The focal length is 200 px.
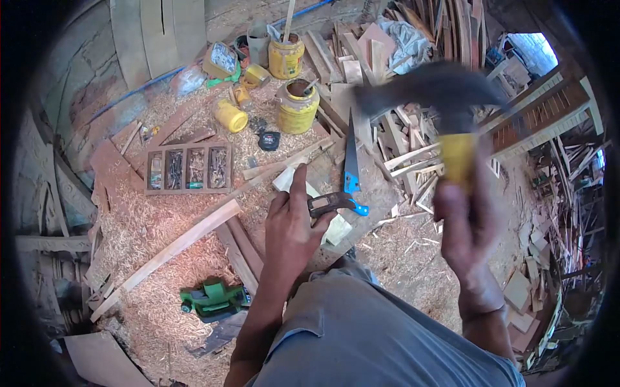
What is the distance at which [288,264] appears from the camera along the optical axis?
27.7 cm

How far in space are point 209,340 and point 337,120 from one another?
1.091 meters

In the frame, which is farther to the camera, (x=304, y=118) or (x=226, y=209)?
(x=304, y=118)

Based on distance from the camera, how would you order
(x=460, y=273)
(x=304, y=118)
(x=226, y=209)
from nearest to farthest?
1. (x=460, y=273)
2. (x=226, y=209)
3. (x=304, y=118)

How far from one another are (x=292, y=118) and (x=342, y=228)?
0.429 m

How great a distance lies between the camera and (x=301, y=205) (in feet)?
0.909

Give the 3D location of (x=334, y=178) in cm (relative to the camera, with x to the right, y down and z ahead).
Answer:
(7.3, -7.7, 76.1)

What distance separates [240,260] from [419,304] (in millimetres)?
1528

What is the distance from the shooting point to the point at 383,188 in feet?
2.578

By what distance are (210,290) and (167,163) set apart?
0.472 m

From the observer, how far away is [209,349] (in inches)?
21.56

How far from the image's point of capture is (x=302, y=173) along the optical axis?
12.06 inches

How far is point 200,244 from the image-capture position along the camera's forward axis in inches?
23.48

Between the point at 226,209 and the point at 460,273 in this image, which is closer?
the point at 460,273

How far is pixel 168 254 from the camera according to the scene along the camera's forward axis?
51.9cm

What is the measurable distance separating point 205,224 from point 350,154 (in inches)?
23.05

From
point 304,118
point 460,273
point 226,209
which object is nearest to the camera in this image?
point 460,273

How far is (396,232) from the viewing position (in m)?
1.419

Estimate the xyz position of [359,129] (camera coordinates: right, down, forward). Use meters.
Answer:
(0.249, -0.397, 1.067)

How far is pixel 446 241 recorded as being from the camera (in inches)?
6.54

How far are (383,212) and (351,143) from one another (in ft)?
1.043

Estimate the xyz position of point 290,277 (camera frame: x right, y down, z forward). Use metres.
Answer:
(-0.038, 0.117, 0.277)
